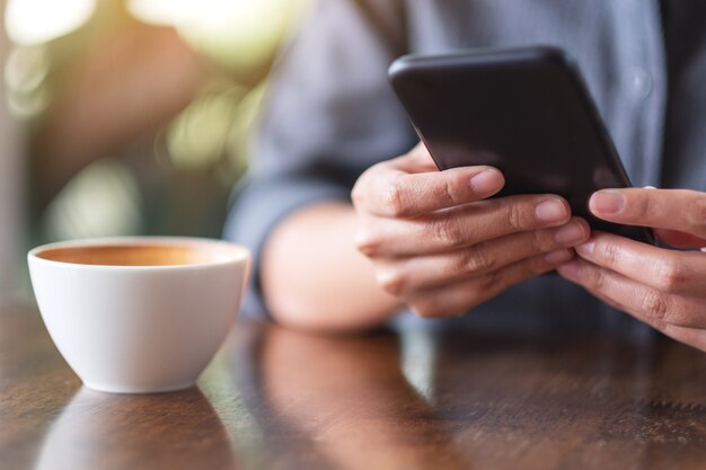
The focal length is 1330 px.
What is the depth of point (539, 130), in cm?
52.9
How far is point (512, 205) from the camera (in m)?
0.575
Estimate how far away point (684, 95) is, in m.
0.754
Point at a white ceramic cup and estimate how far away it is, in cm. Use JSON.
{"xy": [138, 307], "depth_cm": 55.5}
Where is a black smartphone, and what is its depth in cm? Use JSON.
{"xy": [515, 123], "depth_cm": 53.0}
